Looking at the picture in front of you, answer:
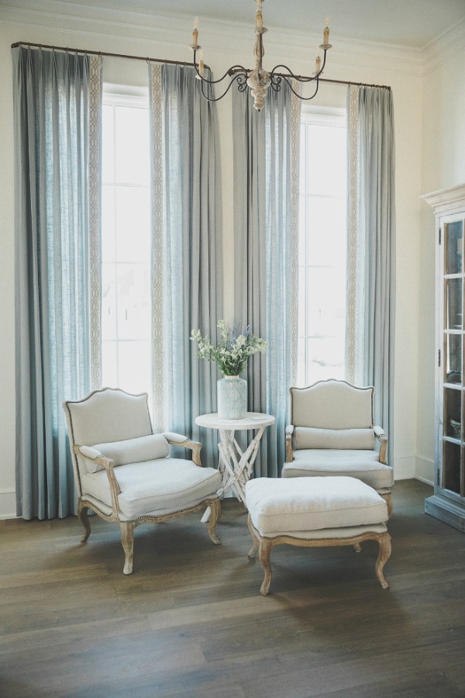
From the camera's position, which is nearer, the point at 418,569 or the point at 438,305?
the point at 418,569

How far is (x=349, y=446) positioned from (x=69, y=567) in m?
2.13

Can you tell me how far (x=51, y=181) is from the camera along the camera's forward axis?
4066 mm

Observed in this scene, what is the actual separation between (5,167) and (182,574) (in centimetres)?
299

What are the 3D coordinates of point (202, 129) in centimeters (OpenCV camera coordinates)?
(-23, -167, 437)

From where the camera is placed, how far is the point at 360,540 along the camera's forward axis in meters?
3.08

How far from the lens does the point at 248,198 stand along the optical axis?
4.51 meters

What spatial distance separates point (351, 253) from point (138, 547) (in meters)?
2.87

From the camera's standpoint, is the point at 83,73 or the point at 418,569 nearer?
the point at 418,569

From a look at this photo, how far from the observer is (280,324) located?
4648 millimetres

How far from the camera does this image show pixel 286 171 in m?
4.58

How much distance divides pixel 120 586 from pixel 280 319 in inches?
93.7

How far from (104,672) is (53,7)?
4162 millimetres

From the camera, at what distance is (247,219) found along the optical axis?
453 centimetres

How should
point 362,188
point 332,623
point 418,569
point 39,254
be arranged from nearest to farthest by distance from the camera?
1. point 332,623
2. point 418,569
3. point 39,254
4. point 362,188

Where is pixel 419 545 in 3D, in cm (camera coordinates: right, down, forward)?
(120, 126, 368)

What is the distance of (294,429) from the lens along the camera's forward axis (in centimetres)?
436

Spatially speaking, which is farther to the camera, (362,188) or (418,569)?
(362,188)

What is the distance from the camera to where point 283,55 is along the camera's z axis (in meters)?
4.60

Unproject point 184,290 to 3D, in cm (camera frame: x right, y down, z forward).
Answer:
(-37, -45, 439)

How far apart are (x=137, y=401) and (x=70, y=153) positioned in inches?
72.7

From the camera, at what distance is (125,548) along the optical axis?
3291 millimetres

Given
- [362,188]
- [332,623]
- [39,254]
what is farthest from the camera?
[362,188]
